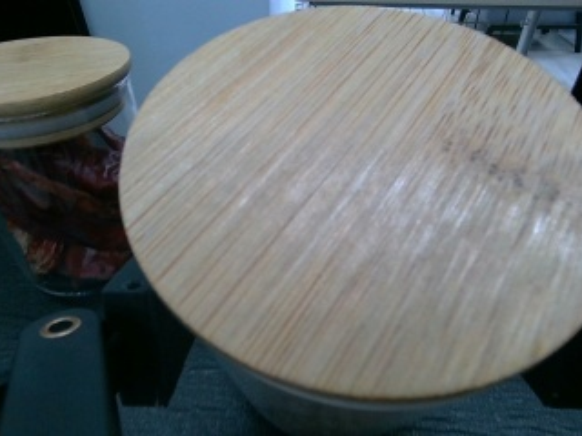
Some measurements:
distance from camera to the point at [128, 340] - 3.3 in.
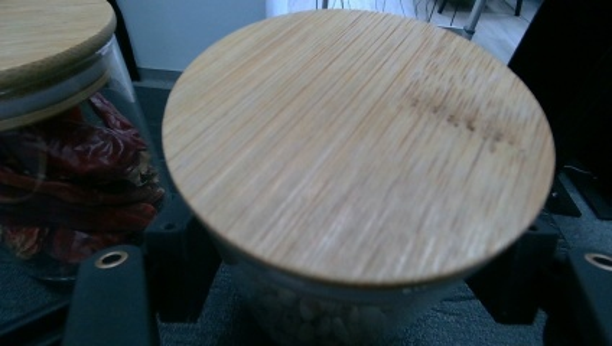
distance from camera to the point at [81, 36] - 3.5 in.
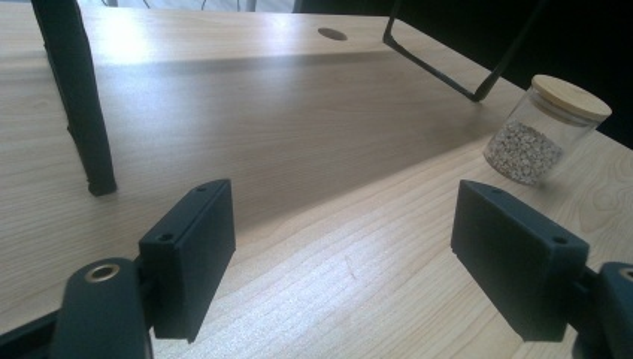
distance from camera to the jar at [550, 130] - 11.1 in.
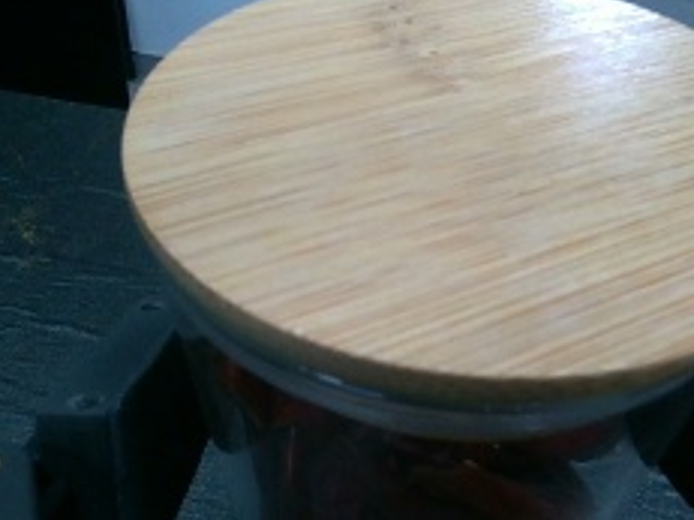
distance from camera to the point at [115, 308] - 6.1 in.
